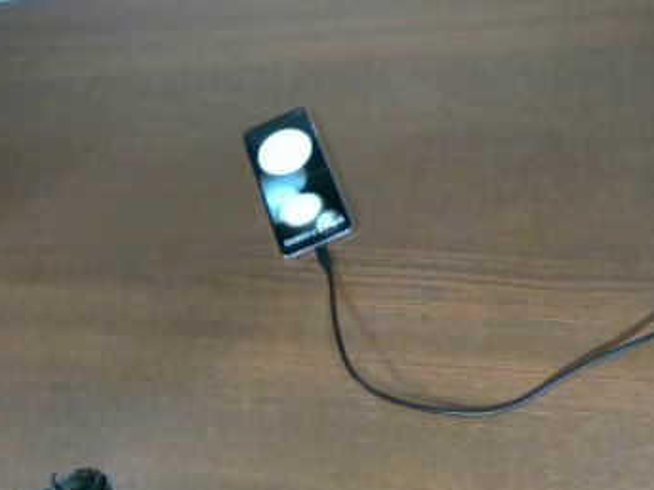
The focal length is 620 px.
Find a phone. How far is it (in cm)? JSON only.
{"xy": [300, 193], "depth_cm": 59.8}
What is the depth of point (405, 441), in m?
0.476
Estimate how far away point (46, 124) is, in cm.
72.2
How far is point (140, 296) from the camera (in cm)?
58.4
